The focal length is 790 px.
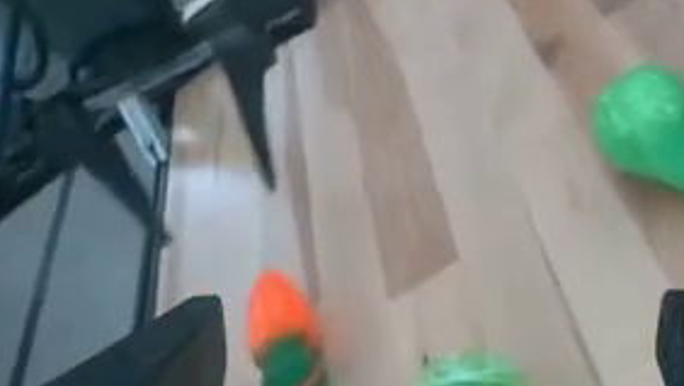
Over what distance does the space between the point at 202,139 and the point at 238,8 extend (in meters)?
0.31

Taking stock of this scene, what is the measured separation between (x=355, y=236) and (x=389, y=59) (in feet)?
0.53

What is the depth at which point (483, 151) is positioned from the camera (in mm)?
456

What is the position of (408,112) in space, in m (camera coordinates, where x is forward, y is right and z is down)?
(0.526, 0.045, -0.053)

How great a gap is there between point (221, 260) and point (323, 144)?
0.357 feet

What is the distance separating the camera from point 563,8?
0.49 m

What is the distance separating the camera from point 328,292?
1.528 feet

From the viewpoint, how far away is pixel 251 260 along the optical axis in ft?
1.75

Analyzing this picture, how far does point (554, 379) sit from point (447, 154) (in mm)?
175

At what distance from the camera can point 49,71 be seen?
0.37 meters

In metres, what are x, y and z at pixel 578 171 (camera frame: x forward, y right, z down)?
(0.403, 0.122, -0.011)

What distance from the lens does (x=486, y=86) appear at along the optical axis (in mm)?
493

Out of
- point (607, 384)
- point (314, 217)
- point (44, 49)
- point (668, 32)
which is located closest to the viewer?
point (607, 384)

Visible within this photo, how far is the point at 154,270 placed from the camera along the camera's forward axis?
0.60 m

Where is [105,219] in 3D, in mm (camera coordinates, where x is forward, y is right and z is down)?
(2665, -787, 88)

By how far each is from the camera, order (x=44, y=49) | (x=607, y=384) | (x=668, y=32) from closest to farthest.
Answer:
1. (x=607, y=384)
2. (x=44, y=49)
3. (x=668, y=32)

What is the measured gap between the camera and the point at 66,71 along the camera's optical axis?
1.229 ft

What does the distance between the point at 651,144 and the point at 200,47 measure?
8.62 inches

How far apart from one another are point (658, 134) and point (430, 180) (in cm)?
15.6

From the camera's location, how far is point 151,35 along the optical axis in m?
0.38

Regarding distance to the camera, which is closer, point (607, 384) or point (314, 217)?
point (607, 384)

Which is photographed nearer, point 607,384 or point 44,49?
point 607,384
